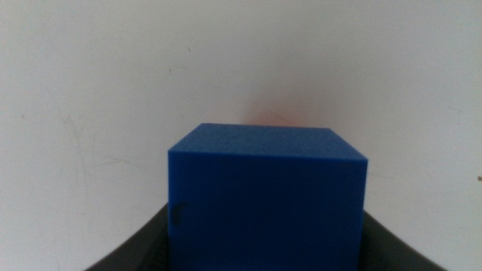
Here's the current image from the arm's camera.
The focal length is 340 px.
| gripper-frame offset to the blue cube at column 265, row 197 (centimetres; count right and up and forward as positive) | 0.1, 2.2, -1.6 |
